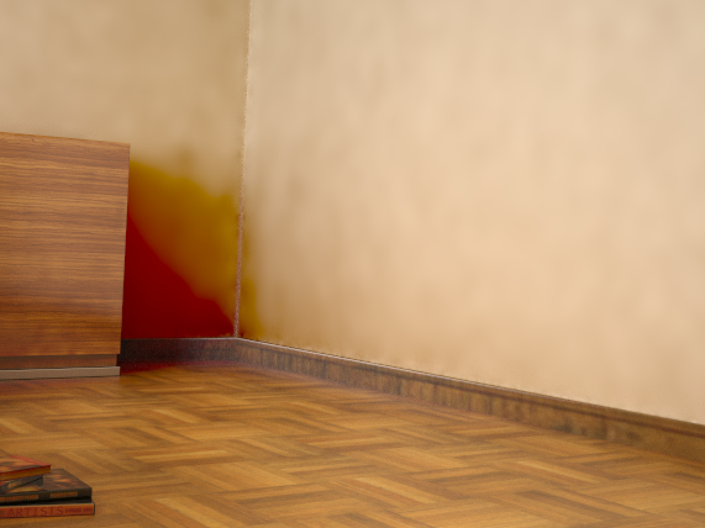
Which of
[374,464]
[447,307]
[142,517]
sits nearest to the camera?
[142,517]

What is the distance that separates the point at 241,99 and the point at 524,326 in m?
1.97

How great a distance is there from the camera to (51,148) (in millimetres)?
3960

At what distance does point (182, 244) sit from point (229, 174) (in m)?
0.40

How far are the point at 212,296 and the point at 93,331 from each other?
0.89 metres

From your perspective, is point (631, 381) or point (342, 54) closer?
point (631, 381)

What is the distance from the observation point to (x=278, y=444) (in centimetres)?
297

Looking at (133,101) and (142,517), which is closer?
(142,517)

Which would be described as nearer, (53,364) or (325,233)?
(53,364)

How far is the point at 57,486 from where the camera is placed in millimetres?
2166

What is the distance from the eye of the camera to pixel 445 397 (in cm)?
388

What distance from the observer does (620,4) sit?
330cm

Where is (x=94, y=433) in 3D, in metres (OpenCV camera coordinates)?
(-0.70, 0.46, 2.98)

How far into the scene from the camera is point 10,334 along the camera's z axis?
154 inches

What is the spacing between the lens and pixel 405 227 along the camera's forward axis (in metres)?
4.07

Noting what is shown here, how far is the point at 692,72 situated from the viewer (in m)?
3.10

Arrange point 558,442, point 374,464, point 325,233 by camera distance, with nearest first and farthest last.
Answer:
point 374,464
point 558,442
point 325,233

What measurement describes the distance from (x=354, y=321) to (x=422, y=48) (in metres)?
1.09

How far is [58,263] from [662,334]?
213 centimetres

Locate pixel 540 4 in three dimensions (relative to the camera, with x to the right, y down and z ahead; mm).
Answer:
(610, -846, 3551)

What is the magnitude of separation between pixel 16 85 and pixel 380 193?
1.55m

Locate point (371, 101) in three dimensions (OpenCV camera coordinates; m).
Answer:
(0.07, -0.63, 4.25)

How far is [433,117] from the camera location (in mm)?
3954
